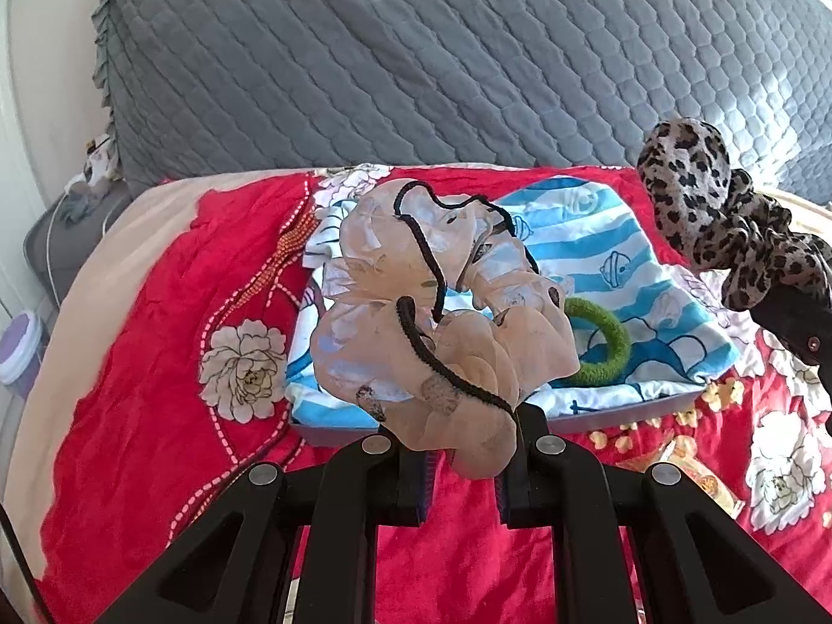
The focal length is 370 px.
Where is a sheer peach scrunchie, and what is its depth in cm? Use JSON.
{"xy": [448, 378], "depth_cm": 7.9}
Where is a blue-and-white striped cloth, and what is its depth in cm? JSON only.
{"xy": [582, 234], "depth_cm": 36.9}
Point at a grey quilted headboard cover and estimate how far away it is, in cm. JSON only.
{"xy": [310, 12], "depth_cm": 41.0}
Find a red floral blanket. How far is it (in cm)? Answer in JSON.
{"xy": [498, 582], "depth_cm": 16.8}
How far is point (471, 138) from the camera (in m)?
0.56
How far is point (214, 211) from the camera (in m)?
0.41
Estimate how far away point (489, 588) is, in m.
0.17
